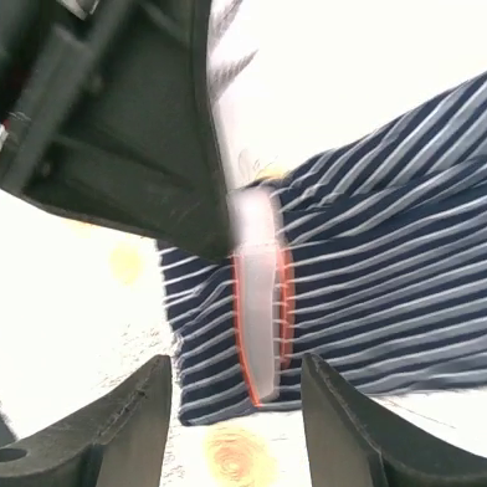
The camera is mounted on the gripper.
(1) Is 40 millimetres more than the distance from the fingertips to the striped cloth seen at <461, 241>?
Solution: No.
